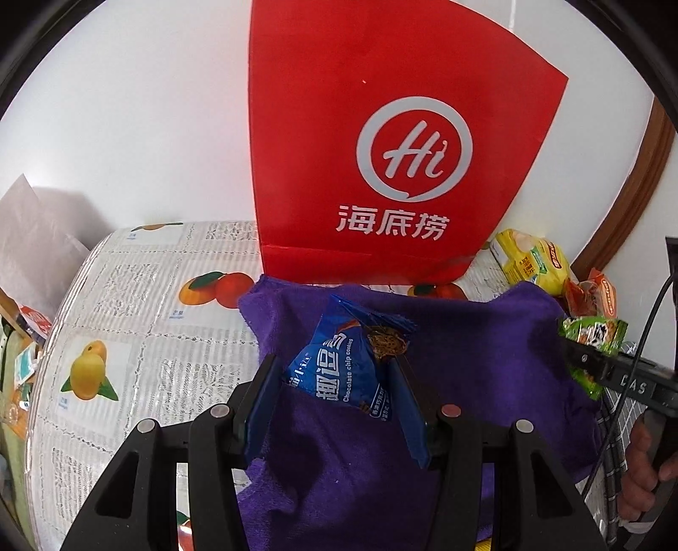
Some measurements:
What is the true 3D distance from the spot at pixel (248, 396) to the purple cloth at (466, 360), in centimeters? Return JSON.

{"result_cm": 21.1}

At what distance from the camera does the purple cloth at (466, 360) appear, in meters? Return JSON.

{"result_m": 0.221}

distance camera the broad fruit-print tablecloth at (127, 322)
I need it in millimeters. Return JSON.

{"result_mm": 205}

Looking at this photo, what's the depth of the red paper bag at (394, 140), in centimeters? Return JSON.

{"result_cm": 14.5}

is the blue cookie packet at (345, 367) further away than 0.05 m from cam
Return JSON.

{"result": true}

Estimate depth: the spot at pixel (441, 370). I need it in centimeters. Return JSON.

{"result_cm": 21.4}

